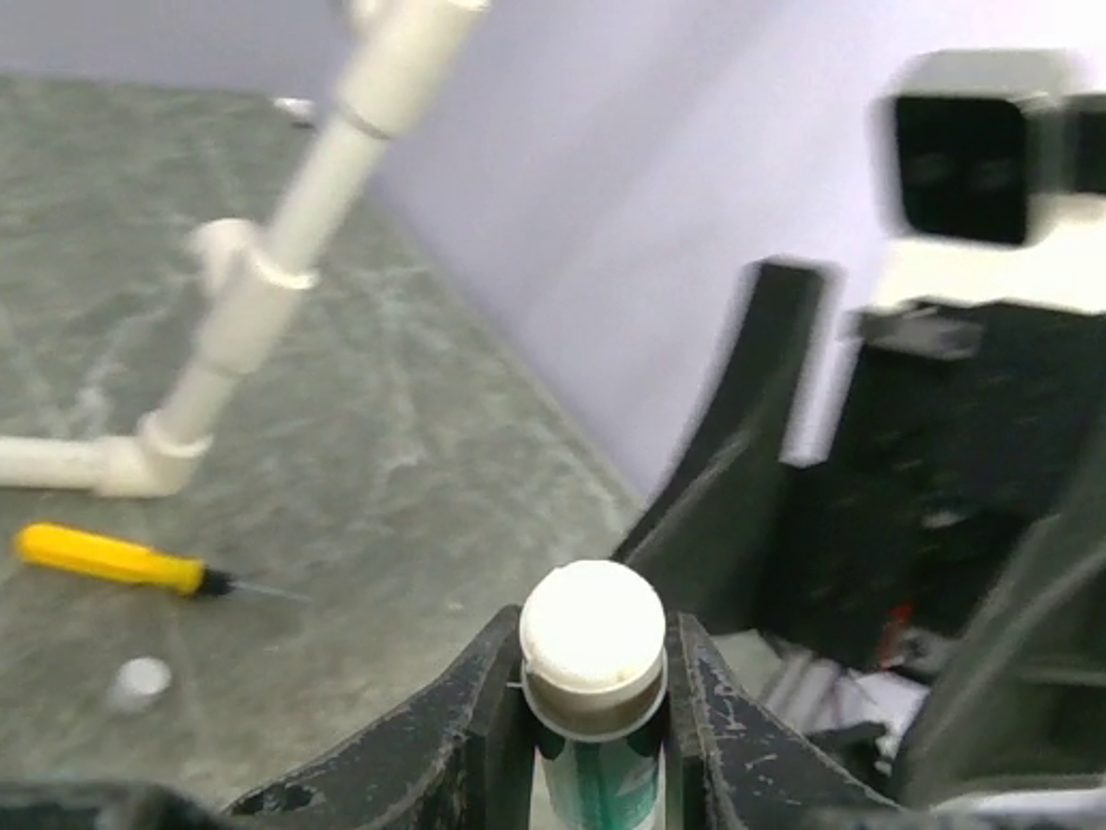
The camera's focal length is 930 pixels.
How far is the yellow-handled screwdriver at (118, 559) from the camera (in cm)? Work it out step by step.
Real size ≈ 14.8 cm
Edge pixels: (15, 538), (304, 599)
Apparent size = √((304 - 15)² + (599 - 538)²) = 295 px
Distance = focal length · real size / apparent size = 930 · 14.8 / 295 = 46.7 cm
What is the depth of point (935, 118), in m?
0.226
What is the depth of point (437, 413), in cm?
72.8
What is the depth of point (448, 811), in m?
0.079
